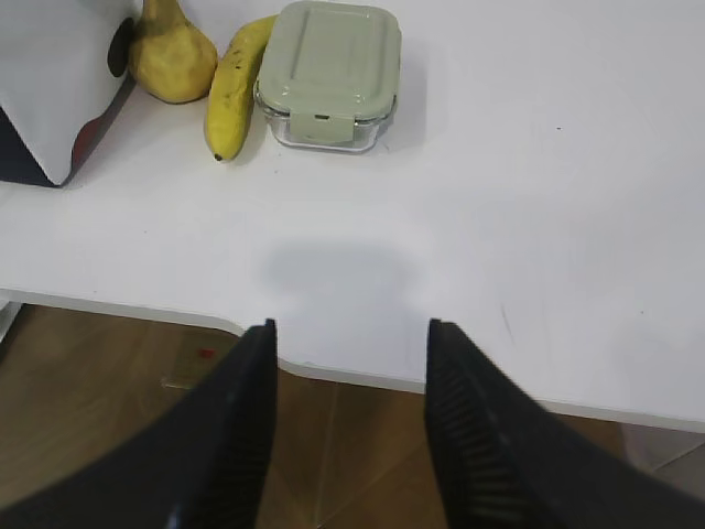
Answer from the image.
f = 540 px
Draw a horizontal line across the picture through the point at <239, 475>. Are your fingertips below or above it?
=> above
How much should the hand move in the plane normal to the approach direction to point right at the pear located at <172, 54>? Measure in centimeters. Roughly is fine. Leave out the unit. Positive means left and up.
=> (13, 3)
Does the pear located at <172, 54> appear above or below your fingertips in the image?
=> above
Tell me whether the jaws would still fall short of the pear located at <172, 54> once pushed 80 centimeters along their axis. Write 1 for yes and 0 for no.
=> 0
